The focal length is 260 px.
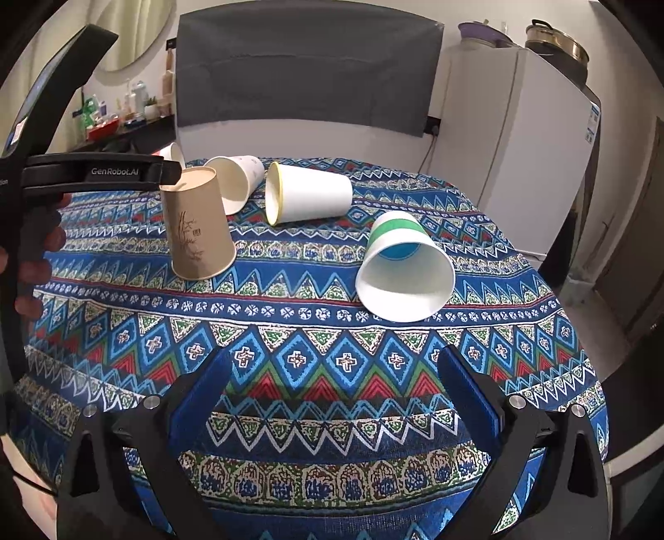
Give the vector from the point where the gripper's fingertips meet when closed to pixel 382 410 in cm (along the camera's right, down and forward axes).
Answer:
(3.2, 4.9, 1.7)

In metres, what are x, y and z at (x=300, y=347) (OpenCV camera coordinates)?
(-0.022, 0.051, 0.178)

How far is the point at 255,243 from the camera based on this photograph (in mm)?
262

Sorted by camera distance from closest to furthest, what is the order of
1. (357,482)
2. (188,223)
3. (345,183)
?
(357,482)
(188,223)
(345,183)

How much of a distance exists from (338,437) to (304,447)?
0.02m

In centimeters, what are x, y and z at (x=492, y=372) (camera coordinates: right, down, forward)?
(13.5, 8.0, 17.1)

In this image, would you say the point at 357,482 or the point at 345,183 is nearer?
the point at 357,482

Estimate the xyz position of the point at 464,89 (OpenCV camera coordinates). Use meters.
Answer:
(0.537, -0.750, 0.712)

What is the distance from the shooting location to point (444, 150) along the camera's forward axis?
0.94m

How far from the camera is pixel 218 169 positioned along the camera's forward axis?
0.28m

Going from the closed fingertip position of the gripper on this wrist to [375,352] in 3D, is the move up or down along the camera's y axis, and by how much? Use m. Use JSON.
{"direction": "down", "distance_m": 0.019}

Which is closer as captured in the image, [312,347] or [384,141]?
[312,347]

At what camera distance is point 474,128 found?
2.304 feet

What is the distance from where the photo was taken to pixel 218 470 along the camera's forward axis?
100mm

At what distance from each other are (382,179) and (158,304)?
15.99 inches

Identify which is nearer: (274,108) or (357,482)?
(357,482)

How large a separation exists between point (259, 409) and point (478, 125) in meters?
0.99

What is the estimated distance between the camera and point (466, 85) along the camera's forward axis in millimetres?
692

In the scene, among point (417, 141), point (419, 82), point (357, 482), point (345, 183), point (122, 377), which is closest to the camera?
point (357, 482)

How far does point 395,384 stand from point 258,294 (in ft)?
0.43

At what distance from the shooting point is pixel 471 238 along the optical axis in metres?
0.34

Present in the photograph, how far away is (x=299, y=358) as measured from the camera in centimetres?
17.1

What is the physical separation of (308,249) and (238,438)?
191mm

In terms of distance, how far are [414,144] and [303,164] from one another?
2.670 ft

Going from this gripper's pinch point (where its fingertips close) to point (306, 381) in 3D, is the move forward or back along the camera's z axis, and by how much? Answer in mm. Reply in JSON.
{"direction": "forward", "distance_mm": 29}

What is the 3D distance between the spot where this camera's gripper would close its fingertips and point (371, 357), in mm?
59

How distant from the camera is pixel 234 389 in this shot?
146 millimetres
